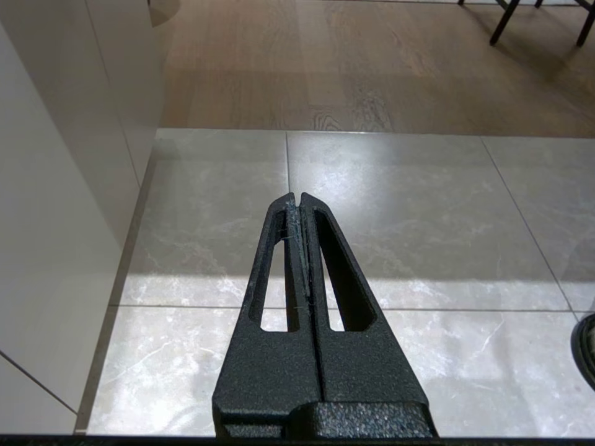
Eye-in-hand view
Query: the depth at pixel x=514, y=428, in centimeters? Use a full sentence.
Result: Along the camera's viewing axis, pixel x=514, y=428 is 74.9 cm out.
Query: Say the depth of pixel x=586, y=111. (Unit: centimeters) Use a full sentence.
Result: Pixel x=586, y=111 has a depth from the camera of 147.8 cm.
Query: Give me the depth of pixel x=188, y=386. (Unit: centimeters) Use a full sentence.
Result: Looking through the camera, pixel x=188, y=386 is about 72.9 cm away.
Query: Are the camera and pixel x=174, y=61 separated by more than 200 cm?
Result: No.
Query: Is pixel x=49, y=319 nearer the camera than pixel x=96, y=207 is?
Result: Yes.
